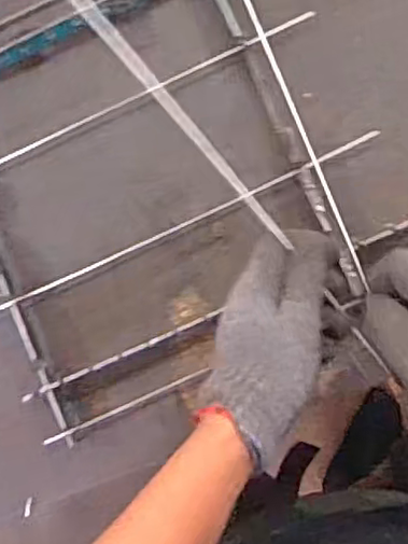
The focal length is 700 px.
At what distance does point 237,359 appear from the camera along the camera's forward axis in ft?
1.437

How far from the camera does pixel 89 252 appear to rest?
61.2 cm

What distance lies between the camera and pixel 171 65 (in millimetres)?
603

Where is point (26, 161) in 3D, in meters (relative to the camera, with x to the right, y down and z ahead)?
(-0.147, -0.093, 0.608)

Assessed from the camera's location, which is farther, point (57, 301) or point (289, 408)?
point (57, 301)

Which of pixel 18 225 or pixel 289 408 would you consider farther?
pixel 18 225

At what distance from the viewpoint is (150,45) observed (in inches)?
23.84

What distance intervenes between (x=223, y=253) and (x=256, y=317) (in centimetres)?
14.1

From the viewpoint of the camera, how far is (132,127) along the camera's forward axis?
0.597 meters

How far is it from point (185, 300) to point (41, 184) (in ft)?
0.513

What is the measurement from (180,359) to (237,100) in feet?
0.717

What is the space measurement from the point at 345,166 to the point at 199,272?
0.147 meters

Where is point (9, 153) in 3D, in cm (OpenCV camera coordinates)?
(-16.4, -10.0, 61.6)

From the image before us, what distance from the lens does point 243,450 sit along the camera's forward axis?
0.417m

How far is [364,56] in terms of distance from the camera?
1.896 feet

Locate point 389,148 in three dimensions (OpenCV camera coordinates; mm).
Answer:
(152, -102, 567)

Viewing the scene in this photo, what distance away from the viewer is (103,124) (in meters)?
0.601

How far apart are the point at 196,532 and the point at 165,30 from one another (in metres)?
0.406

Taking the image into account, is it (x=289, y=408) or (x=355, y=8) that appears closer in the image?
(x=289, y=408)

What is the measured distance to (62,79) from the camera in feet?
2.042

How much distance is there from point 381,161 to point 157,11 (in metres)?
0.227
